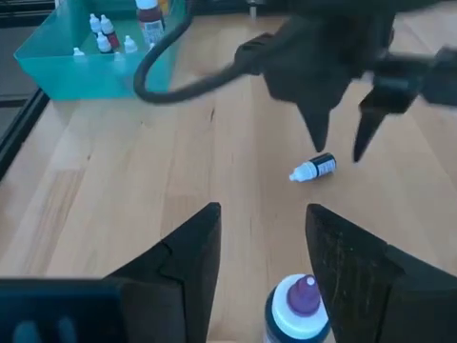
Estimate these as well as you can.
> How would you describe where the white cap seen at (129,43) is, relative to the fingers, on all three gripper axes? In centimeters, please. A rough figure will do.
Left: 16 cm, then up: 7 cm, then forward: 37 cm.
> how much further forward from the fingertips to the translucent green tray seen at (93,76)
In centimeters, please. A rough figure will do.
31 cm.
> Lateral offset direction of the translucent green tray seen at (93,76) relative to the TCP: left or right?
Left.
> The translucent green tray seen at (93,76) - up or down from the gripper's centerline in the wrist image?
Up.
